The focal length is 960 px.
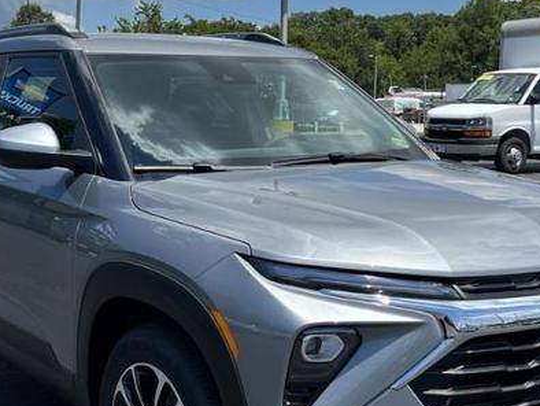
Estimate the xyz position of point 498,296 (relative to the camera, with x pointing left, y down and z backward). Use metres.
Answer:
(-0.65, 0.27, -2.77)

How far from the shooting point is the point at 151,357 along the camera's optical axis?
124 inches

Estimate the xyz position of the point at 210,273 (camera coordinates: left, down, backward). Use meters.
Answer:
(0.18, 0.21, -2.89)

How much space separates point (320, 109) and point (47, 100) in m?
1.23

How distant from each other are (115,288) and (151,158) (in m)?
0.59

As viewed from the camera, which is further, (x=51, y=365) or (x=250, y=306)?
(x=51, y=365)

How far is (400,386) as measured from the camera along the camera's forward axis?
2.67 meters

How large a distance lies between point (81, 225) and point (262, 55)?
4.77 ft

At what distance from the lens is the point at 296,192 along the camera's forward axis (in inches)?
132

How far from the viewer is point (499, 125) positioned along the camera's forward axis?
20.3 m

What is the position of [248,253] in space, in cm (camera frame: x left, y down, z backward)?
(6, 15, -284)

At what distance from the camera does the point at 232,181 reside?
11.5ft

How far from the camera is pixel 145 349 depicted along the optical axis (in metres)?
3.18

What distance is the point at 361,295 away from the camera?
2.70 meters

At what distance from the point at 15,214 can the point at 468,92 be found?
1879cm

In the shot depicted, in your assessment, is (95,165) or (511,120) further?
(511,120)

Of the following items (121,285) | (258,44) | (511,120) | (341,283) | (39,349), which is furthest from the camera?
(511,120)

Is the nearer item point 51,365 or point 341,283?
point 341,283

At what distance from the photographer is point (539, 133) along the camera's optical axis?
822 inches

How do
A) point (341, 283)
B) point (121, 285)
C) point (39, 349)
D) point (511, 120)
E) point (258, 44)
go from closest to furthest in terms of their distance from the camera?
point (341, 283) → point (121, 285) → point (39, 349) → point (258, 44) → point (511, 120)

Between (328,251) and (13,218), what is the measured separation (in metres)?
1.81

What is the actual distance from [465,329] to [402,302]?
19 centimetres

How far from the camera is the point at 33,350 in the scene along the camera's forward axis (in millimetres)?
3968
